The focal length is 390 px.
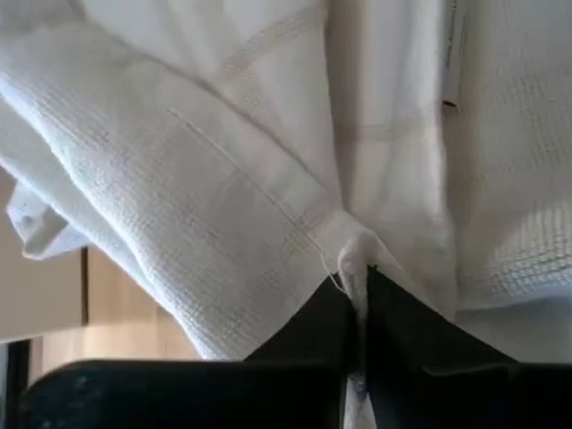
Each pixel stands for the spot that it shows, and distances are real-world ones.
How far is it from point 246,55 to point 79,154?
57 mm

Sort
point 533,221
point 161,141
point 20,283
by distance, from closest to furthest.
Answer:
1. point 533,221
2. point 161,141
3. point 20,283

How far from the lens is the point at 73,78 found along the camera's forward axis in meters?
0.122

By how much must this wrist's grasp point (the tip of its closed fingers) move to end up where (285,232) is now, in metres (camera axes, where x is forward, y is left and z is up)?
(0.003, 0.020, 0.015)

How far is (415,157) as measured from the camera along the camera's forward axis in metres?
0.113

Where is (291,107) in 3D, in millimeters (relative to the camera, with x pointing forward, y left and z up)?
(117, -2, 32)

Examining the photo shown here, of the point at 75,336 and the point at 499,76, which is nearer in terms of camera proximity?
the point at 499,76

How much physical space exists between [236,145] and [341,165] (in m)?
0.034

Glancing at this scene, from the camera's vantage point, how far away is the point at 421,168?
0.112 meters

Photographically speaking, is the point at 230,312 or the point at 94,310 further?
the point at 94,310

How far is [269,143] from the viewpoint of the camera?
0.382 feet

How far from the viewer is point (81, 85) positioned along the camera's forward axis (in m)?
0.121

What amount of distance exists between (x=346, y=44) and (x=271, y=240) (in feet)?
0.227

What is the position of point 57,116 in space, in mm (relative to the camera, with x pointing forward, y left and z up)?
(119, 66, 29)

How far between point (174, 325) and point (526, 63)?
0.212 m

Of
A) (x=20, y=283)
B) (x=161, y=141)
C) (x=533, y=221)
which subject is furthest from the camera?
(x=20, y=283)

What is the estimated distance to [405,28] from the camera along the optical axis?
0.383ft

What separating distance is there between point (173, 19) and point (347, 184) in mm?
77

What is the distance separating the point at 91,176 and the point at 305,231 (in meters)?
0.064

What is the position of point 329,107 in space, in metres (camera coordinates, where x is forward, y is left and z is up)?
(0.118, -0.013, 0.033)

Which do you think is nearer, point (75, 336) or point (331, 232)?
point (331, 232)

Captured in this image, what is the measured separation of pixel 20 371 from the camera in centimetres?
47.2

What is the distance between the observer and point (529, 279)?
9.1 centimetres

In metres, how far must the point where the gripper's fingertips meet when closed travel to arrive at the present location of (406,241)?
0.021

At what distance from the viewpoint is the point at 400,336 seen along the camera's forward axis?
0.216 feet

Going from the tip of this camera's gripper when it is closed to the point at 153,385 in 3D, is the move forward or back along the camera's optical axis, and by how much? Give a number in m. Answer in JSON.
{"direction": "back", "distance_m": 0.073}

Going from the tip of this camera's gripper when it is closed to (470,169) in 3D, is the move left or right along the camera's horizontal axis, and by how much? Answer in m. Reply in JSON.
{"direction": "right", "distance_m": 0.034}
